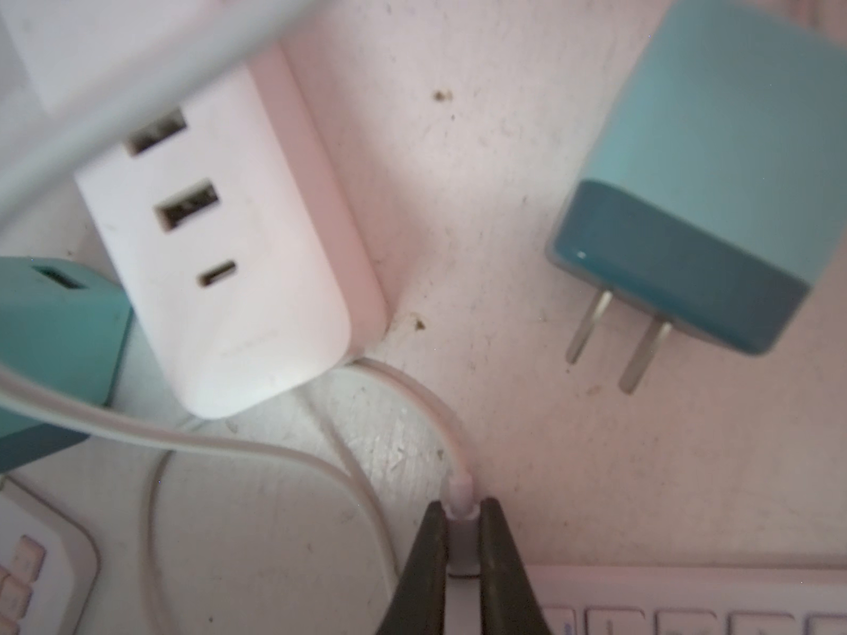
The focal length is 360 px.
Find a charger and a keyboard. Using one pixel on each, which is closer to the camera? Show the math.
Charger: at (754, 122), depth ≈ 5.6 cm
Keyboard: at (595, 600), depth ≈ 9.4 cm
Comparison: 5.6 < 9.4
Answer: charger
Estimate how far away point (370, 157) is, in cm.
8.8
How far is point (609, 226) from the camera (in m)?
0.060
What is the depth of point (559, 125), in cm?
8.2
